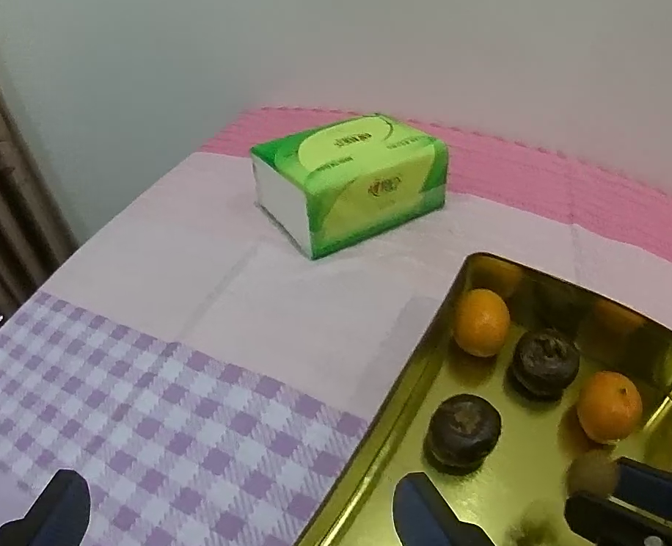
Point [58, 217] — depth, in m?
Close to 1.004 m.
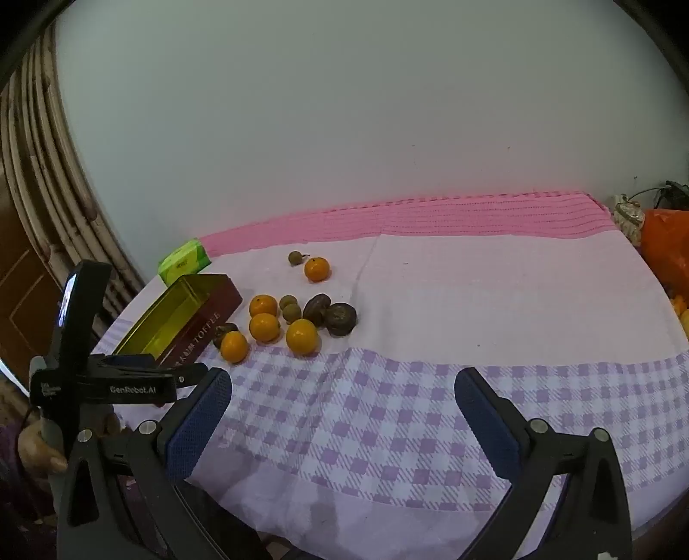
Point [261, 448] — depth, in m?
Close to 0.222 m.
